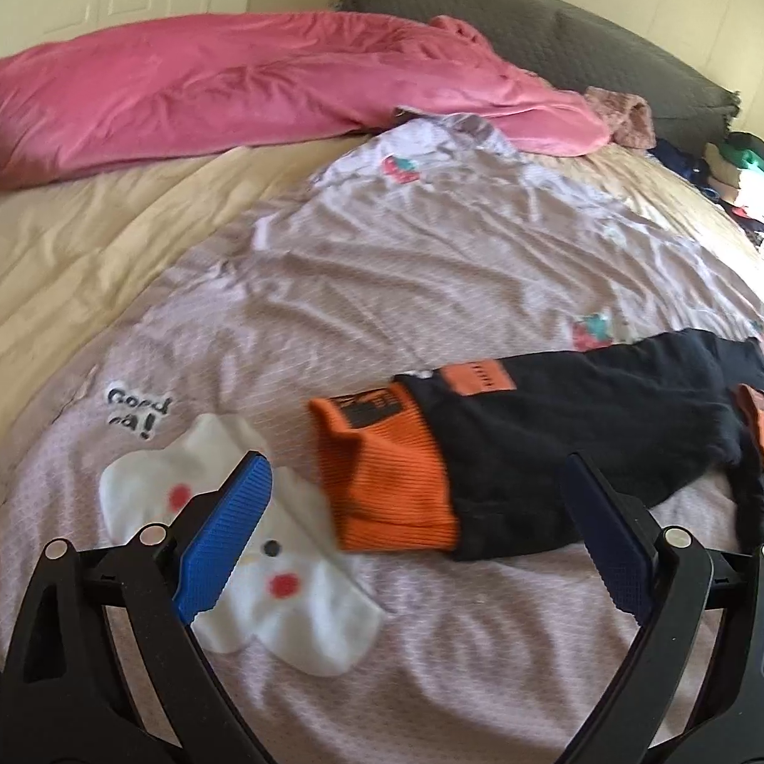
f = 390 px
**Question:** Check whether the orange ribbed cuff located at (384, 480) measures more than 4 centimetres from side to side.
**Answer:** yes

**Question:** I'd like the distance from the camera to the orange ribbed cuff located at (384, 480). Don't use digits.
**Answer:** fifteen centimetres

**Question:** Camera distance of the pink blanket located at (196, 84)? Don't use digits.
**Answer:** forty-two centimetres

